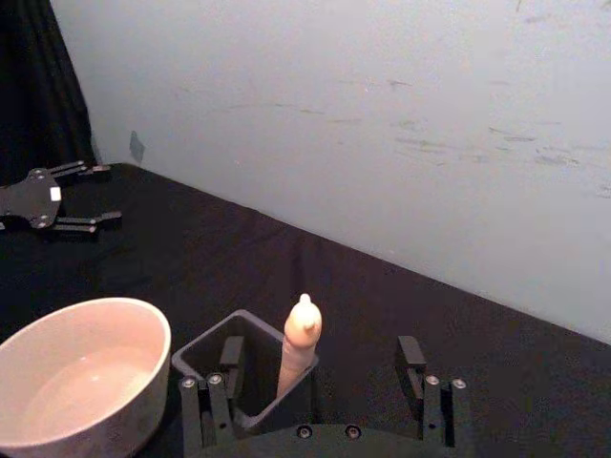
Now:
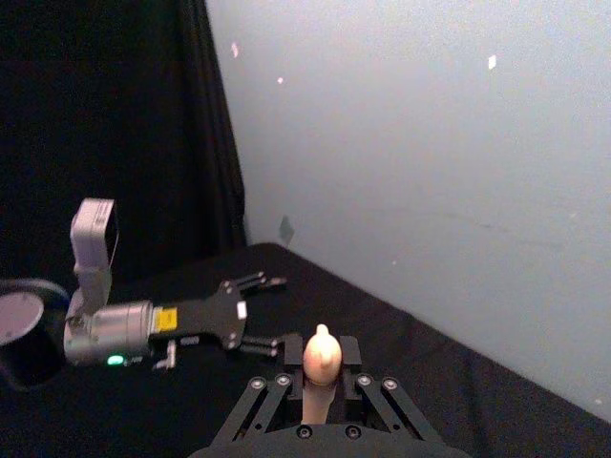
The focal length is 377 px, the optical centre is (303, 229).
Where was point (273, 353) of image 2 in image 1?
[92, 229]
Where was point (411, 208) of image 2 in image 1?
[246, 103]
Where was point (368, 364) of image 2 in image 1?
[208, 251]
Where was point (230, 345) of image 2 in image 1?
[40, 225]
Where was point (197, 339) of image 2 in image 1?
[1, 225]
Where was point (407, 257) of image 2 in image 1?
[247, 154]
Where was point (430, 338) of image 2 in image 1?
[269, 226]
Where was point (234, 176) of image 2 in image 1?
[71, 90]
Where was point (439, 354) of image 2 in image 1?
[275, 237]
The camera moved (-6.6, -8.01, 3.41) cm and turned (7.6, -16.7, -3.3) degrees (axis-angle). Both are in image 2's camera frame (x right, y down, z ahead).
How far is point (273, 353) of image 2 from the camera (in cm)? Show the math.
Same point in image 1: (92, 229)
Lens distortion: small
Without the rotation = (92, 229) rotated by (-7.6, 16.7, 3.3) degrees = (217, 269)
Disparity in y = 269 - 353 = -84 px
Pixels from centre = 269 - 229 = 40 px
Depth = (focal length * move down - pixels from centre * move ahead) / disparity = (377 * (-8.01) - 40 * 3.41) / (-84) = (-3019.77 - 136.4) / (-84) = -3156.17 / (-84) = 37.6 cm
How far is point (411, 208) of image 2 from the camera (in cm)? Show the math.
Same point in image 1: (246, 103)
Lens distortion: small
Without the rotation = (246, 103) rotated by (-7.6, 16.7, 3.3) degrees = (363, 157)
Disparity in y = 157 - 208 = -51 px
Pixels from centre = 157 - 229 = -72 px
Depth = (focal length * move down - pixels from centre * move ahead) / disparity = (377 * (-8.01) - (-72) * 3.41) / (-51) = (-3019.77 - (-245.52)) / (-51) = -2774.25 / (-51) = 54.4 cm
